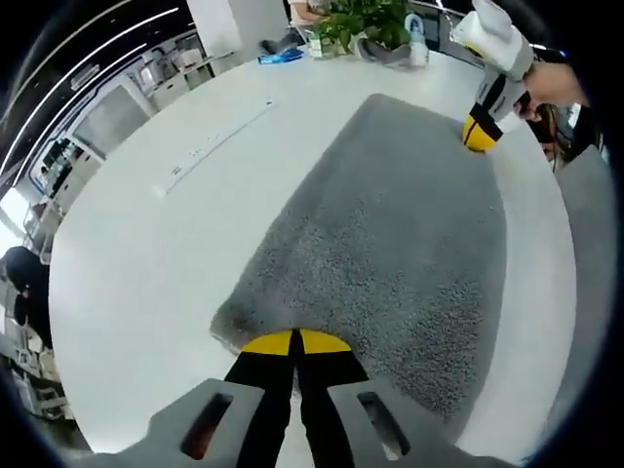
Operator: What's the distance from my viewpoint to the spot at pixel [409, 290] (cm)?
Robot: 11.1 cm
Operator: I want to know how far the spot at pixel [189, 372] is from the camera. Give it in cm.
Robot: 11.4 cm
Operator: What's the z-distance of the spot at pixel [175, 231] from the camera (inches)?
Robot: 7.4 in
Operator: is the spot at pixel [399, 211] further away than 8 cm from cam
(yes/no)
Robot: yes
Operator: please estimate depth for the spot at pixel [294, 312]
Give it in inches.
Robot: 4.6 in
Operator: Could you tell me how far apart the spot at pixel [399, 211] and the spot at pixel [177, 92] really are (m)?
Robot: 2.613 m
